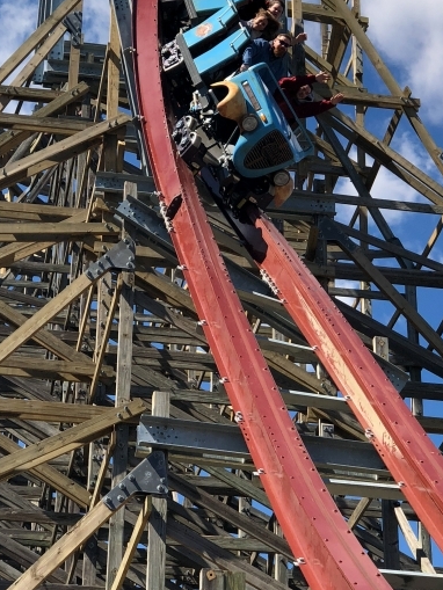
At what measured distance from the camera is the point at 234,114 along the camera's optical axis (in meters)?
11.0

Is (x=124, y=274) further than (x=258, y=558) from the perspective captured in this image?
No

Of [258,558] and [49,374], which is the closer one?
[49,374]

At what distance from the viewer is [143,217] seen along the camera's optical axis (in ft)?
35.8

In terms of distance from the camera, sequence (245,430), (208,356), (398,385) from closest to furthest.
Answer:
1. (245,430)
2. (398,385)
3. (208,356)

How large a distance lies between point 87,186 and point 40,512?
380cm

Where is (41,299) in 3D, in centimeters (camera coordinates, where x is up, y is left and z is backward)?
(-5, 180, -1406)

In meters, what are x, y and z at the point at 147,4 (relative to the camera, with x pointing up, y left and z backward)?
(2.68, 0.68, -12.86)

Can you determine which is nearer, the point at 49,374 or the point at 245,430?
the point at 245,430

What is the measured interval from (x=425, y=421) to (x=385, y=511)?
1909mm

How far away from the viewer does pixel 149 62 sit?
12.2m

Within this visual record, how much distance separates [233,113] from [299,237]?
9.47 ft

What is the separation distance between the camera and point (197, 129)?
37.0 feet

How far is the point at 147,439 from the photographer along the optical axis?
9031 mm

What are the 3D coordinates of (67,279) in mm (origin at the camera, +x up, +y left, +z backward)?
(162, 1649, -15140)

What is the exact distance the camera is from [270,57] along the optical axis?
11850 millimetres

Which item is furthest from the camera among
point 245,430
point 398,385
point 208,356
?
point 208,356

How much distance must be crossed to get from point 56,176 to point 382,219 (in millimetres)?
4639

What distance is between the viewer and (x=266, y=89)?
11.3 meters

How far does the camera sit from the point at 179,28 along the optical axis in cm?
1297

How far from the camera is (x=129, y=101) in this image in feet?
41.2

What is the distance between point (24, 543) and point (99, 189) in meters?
3.41

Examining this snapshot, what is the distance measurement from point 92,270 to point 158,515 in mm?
2235
